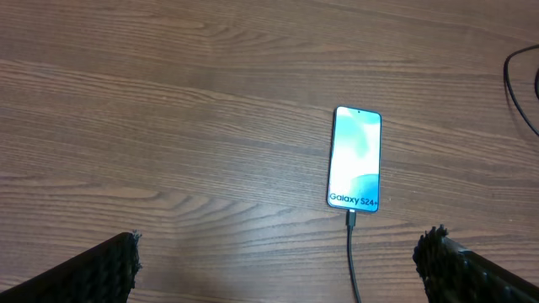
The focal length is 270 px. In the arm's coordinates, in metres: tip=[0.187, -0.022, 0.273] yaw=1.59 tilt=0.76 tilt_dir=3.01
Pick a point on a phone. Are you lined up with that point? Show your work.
Phone: at (354, 164)
Going straight down, the gripper lands at: (239, 239)
Gap right in the image ≈ 0.167 m
Gap up in the image ≈ 0.108 m
Image right, in the arm's axes = (cos(yaw), sin(yaw)) = (cos(1.59), sin(1.59)) = (-0.019, 1.000)
Image up, in the arm's axes = (-sin(yaw), cos(yaw)) = (-1.000, -0.019)
Move = gap right × image right + gap up × image up = 0.167 × (-0.019, 1.000) + 0.108 × (-1.000, -0.019) = (-0.111, 0.165) m
New position = tip + move = (0.187, -0.022) + (-0.111, 0.165) = (0.076, 0.143) m
Distance to move = √((-0.111)² + 0.165²) = 0.199 m
Lined up (within 0.02 m)? 0.199 ≥ 0.02, so no
